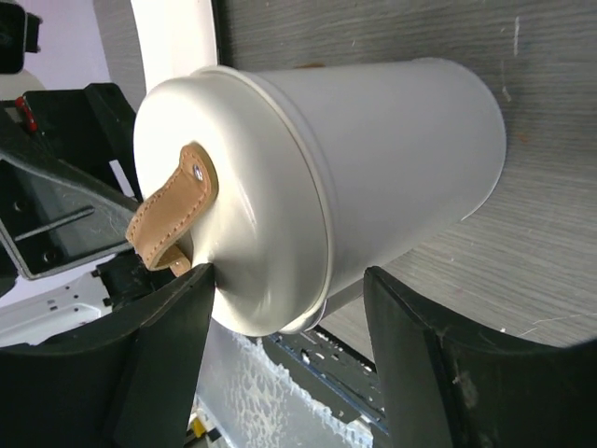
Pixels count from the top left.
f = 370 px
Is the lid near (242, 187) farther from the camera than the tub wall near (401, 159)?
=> Nope.
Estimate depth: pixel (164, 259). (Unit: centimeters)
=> 15.1
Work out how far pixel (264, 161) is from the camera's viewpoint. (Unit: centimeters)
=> 11.8
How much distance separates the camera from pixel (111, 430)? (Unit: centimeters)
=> 7.1
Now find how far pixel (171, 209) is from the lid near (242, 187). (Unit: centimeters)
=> 3.2
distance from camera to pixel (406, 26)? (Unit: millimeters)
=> 219
